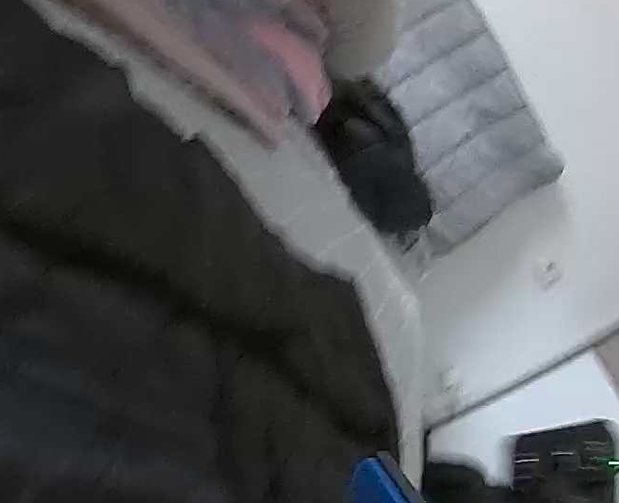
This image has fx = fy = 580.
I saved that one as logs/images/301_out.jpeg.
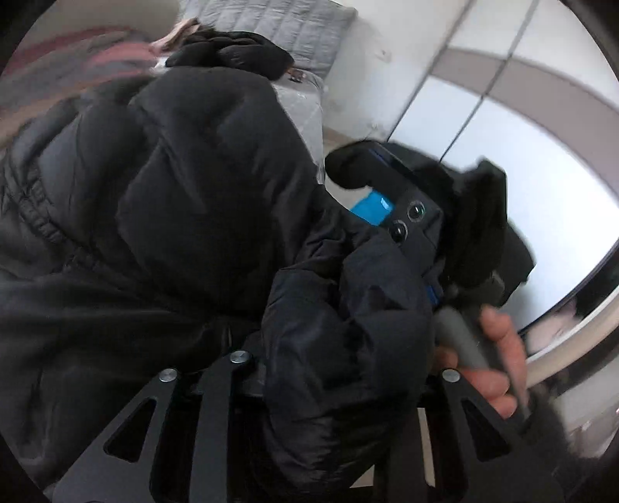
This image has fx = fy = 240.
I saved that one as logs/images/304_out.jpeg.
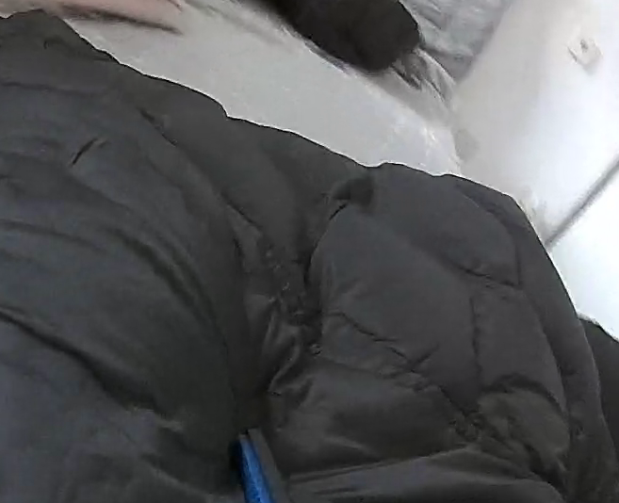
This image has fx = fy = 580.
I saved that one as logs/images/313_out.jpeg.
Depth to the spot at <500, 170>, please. The z-distance from the camera to the spot at <500, 170> is 185 cm.
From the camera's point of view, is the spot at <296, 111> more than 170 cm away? no
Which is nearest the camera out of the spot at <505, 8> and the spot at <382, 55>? Comparing the spot at <505, 8> and the spot at <382, 55>, the smaller distance from the camera belongs to the spot at <382, 55>.
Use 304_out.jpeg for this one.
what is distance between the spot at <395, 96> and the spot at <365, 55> The spot at <395, 96> and the spot at <365, 55> are 39 cm apart.
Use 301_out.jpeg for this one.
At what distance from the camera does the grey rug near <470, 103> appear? The grey rug near <470, 103> is at a depth of 185 cm.
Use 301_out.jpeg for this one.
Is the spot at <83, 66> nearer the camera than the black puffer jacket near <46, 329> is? no
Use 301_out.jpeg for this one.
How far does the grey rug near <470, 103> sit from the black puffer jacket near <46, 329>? The actual distance between the black puffer jacket near <46, 329> and the grey rug near <470, 103> is close to 182 cm.
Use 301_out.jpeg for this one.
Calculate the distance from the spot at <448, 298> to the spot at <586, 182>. The straight-line distance between the spot at <448, 298> and the spot at <586, 182> is 70 cm.
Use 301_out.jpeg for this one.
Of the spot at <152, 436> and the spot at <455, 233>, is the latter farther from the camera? yes
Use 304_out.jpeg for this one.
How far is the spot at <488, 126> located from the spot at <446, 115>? From the spot at <488, 126> to the spot at <446, 115> it is 35 cm.
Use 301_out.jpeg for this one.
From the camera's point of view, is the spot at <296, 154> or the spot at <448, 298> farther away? Looking at the spot at <448, 298> and the spot at <296, 154>, the one further back is the spot at <448, 298>.
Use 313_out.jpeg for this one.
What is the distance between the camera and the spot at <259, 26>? From where the picture was taken, the spot at <259, 26> is about 94 cm away.
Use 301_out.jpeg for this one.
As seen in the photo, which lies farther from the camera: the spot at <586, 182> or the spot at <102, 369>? From the camera's viewpoint, the farther of the spot at <586, 182> and the spot at <102, 369> is the spot at <586, 182>.
